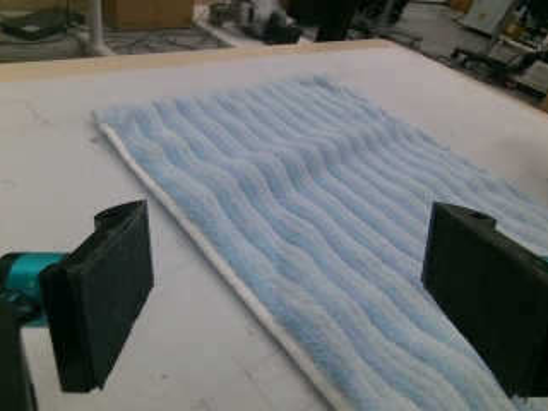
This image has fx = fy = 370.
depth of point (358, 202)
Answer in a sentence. Along the camera's viewing axis, point (358, 202) is 24.9cm out.
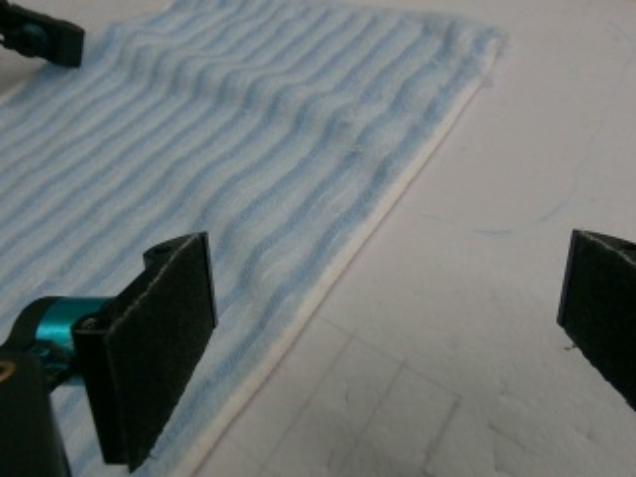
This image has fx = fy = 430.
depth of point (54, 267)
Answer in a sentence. Along the camera's viewing axis, point (54, 267) is 19.3cm out.
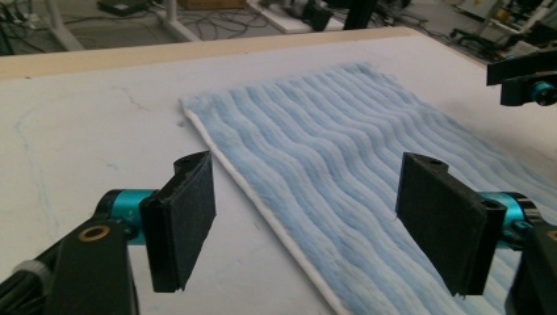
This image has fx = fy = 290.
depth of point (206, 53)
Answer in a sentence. Along the camera's viewing axis, point (206, 53) is 30.8cm out.
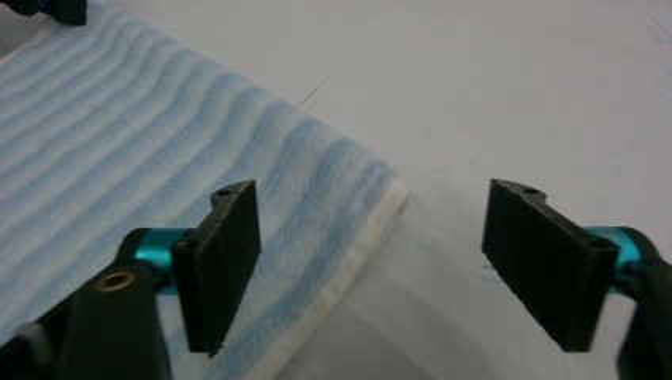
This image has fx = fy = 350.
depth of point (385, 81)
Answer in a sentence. Along the camera's viewing axis, point (385, 81) is 17.7cm out.
